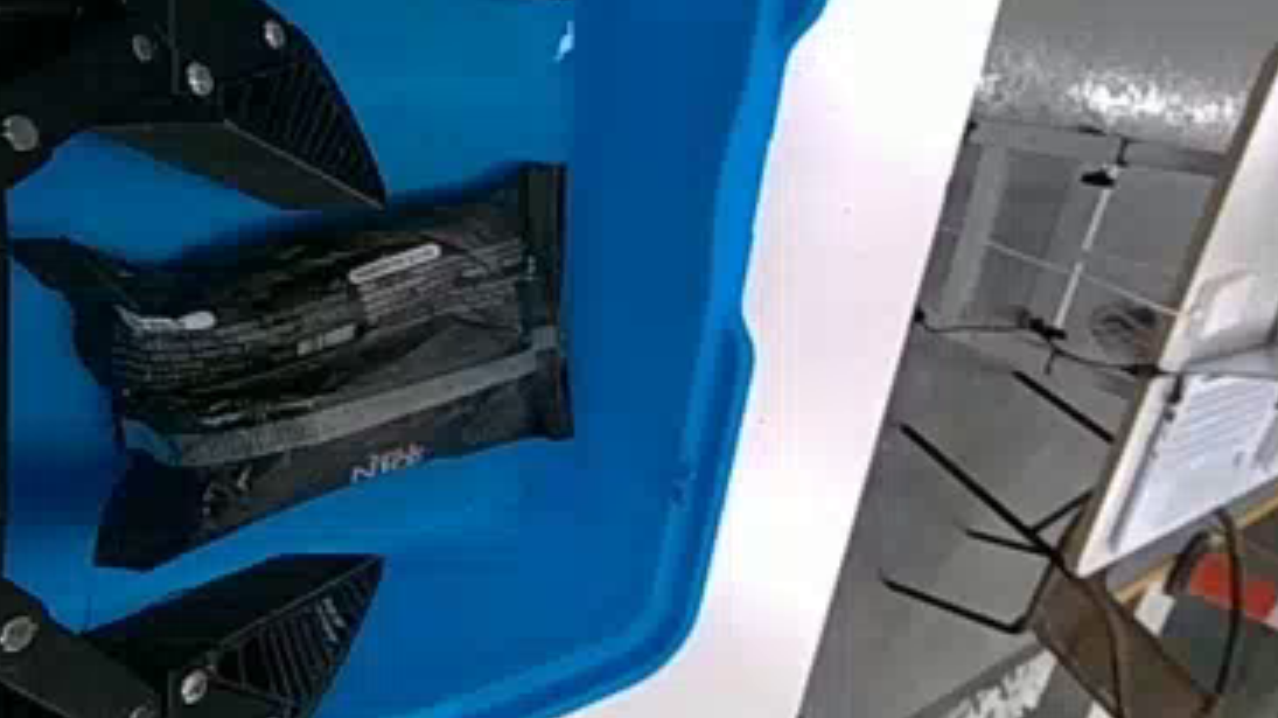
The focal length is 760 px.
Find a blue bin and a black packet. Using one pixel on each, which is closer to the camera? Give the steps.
Blue bin: pixel (544, 537), depth ≈ 27.6 cm
Black packet: pixel (327, 359), depth ≈ 19.2 cm
Depths: 19.2 < 27.6
Closer: black packet
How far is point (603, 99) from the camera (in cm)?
22.5
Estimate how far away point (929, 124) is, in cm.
33.8
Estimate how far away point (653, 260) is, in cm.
22.3
